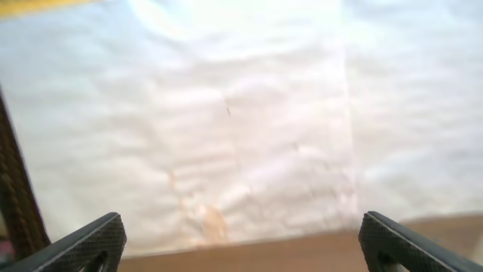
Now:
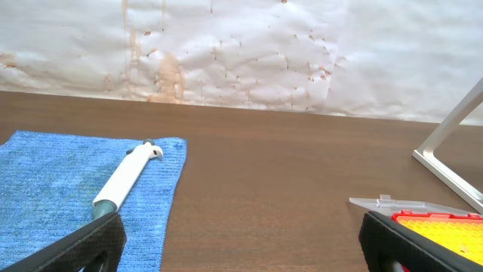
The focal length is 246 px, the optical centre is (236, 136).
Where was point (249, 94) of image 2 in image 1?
[285, 223]
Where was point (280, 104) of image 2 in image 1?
[315, 226]
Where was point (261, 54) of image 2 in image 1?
[287, 189]
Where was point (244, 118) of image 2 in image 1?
[287, 251]
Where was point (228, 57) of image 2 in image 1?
[259, 198]
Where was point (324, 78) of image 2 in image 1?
[350, 196]
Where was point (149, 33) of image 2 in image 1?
[192, 194]
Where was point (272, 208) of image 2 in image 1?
out of view
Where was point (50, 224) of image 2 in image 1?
out of view
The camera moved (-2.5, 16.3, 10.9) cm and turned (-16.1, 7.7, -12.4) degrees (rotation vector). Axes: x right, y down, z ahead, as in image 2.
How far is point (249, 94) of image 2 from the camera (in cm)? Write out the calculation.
Match in image 1: (285, 223)
Lens distortion: small
Corrected for the turn = (285, 223) rotated by (16.1, -7.7, 12.4) degrees = (238, 155)
Parallax in y = 155 − 94 = 61 px
Pixels from centre = 155 − 136 = 19 px
Depth = (focal length × move down − pixels from centre × move ahead) / parallax = (246 × 16.3 − 19 × 10.9) / 61 = (4009.8 − 207.1) / 61 = 3802.7 / 61 = 62.3 cm
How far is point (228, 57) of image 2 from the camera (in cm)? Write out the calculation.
Match in image 1: (259, 198)
Lens distortion: small
Corrected for the turn = (259, 198) rotated by (16.1, -7.7, 12.4) degrees = (220, 128)
Parallax in y = 128 − 57 = 71 px
Pixels from centre = 128 − 136 = -8 px
Depth = (focal length × move down − pixels from centre × move ahead) / parallax = (246 × 16.3 − (-8) × 10.9) / 71 = (4009.8 − (-87.2)) / 71 = 4097 / 71 = 57.7 cm
